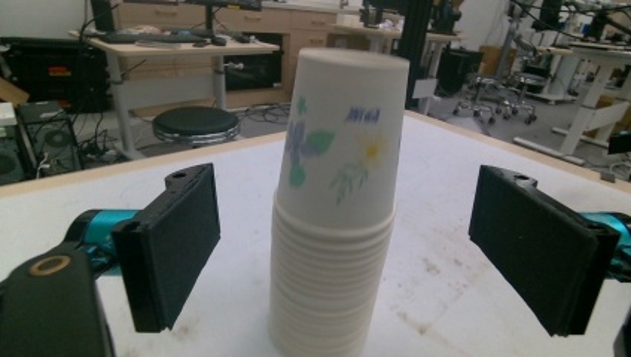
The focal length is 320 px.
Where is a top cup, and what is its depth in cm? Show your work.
Pixel: (340, 156)
Edges: (287, 133), (398, 144)
Span in pixels = √((398 - 287)² + (144 - 133)²) = 112 px
Actual span ≈ 5.4 cm
Depth = focal length × actual span / span in pixels = 320 × 5.4 / 112 = 15.4 cm
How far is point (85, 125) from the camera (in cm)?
210.1
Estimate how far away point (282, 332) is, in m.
0.208
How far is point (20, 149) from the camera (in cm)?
115.4
